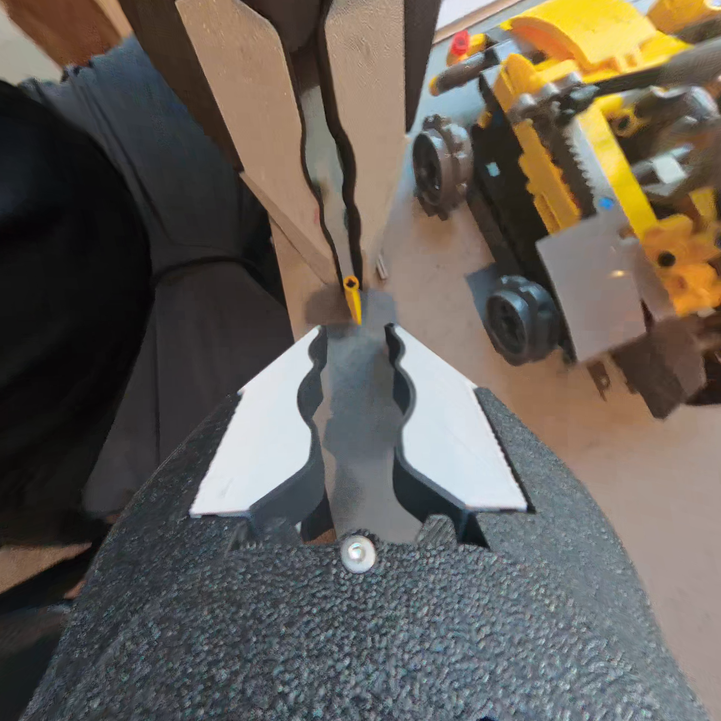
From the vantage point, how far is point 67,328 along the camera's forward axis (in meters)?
0.201

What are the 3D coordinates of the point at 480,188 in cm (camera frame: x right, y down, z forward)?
(5.7, -8.1, 14.3)

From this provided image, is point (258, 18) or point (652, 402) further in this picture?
point (652, 402)

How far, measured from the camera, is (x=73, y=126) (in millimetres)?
259

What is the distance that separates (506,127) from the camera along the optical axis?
12.5 centimetres

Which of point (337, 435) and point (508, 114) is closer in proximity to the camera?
point (508, 114)

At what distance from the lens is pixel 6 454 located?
0.202m

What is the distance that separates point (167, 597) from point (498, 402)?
0.291 ft

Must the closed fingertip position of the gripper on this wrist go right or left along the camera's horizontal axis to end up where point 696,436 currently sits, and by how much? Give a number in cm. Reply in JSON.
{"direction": "right", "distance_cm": 16.2}

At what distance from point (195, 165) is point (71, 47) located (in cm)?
81.7

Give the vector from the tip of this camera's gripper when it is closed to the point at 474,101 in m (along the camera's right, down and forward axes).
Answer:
(0.061, -0.125, 0.009)

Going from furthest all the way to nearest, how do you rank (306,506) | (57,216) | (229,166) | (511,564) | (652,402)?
1. (229,166)
2. (57,216)
3. (652,402)
4. (306,506)
5. (511,564)

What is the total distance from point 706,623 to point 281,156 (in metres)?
0.271

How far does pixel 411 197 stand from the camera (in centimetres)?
16.2

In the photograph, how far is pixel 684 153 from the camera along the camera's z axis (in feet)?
0.356

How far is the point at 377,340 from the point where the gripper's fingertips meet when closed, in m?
0.011

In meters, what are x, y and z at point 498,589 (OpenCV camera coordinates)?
(0.022, 0.036, 0.047)

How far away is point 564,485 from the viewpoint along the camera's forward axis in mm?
68

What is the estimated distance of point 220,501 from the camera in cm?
6.4

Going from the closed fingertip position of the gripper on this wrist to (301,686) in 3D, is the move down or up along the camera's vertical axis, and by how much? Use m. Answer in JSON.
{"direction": "down", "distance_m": 0.055}

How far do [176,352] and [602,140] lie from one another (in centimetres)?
29.1

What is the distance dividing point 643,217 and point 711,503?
0.143 m

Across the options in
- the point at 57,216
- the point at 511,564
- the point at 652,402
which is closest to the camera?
the point at 511,564

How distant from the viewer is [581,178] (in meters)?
0.103

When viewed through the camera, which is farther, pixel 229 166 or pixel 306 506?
pixel 229 166

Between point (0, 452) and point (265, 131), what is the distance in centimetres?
26.3

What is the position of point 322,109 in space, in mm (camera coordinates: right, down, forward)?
(-21, -139, 167)
